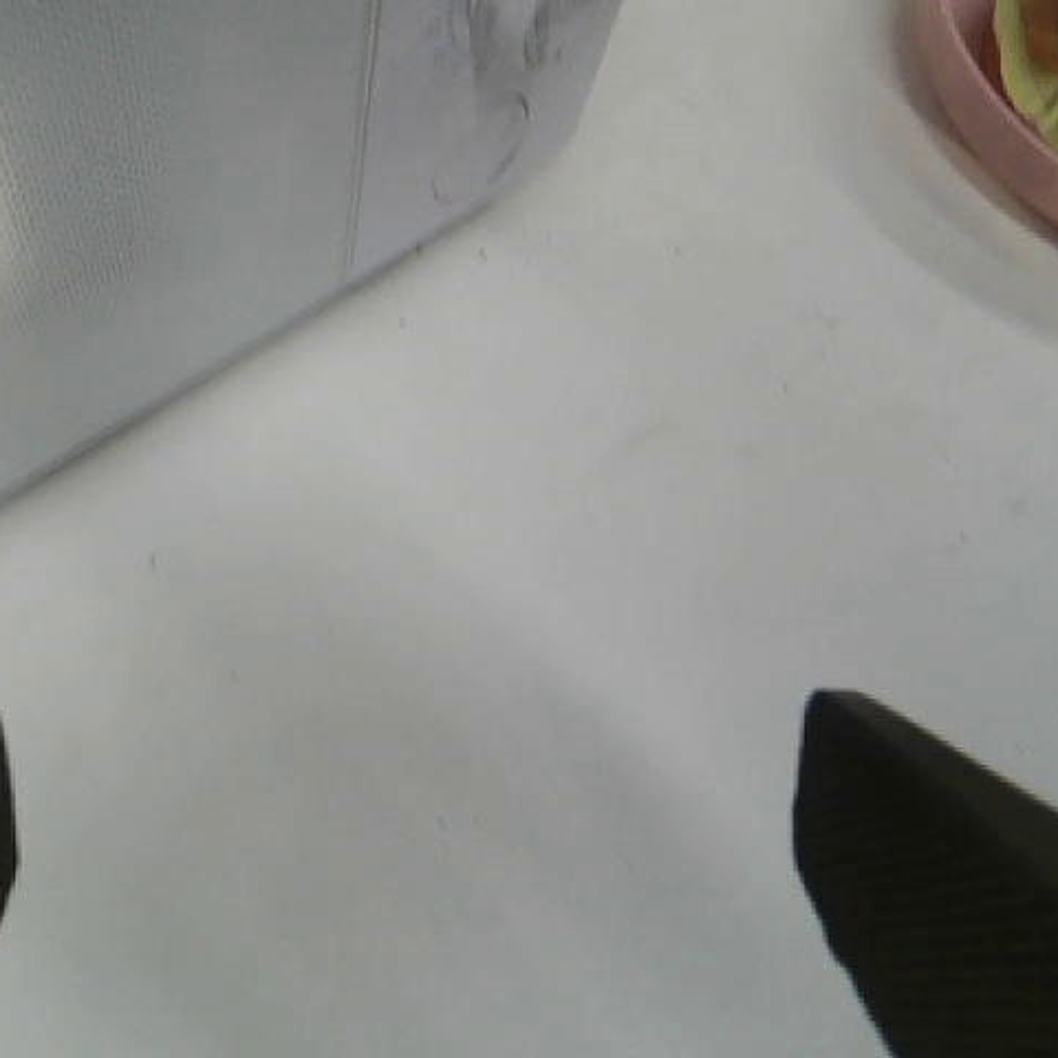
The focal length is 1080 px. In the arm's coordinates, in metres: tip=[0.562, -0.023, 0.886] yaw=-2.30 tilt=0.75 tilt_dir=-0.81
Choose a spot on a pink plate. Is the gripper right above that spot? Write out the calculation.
Pink plate: pixel (995, 131)
Going straight down, the gripper lands at: (331, 853)
Gap right in the picture ≈ 0.241 m
Gap up in the picture ≈ 0.261 m
Picture right, in the arm's axes = (cos(yaw), sin(yaw)) = (cos(-2.30), sin(-2.30)) = (-0.666, -0.746)
Picture up, in the arm's axes = (-sin(yaw), cos(yaw)) = (0.746, -0.666)
Move = gap right × picture right + gap up × picture up = 0.241 × (-0.666, -0.746) + 0.261 × (0.746, -0.666) = (0.034, -0.354) m
Goal = tip + move = (0.562, -0.023) + (0.034, -0.354) = (0.596, -0.377) m
Distance to move = √(0.034² + (-0.354)²) = 0.356 m
Lined up (within 0.02 m)? 0.356 ≥ 0.02, so no
